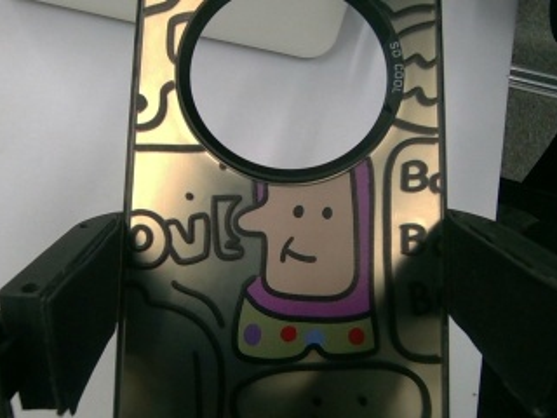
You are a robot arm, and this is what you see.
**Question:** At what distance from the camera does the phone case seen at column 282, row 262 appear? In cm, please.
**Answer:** The phone case seen at column 282, row 262 sits about 8.4 centimeters away.

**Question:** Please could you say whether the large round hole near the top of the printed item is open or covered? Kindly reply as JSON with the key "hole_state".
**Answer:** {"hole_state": "open"}

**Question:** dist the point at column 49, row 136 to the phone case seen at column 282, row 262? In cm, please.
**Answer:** Somewhere around 20.6 centimeters.

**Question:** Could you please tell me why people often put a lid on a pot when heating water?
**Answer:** A lid keeps the heat and steam in, so the water boils sooner.

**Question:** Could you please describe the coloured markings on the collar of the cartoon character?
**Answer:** The green collar has a row of coloured dots, including purple, red and blue ones.

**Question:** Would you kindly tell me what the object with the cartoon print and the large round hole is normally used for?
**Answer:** Protecting a phone

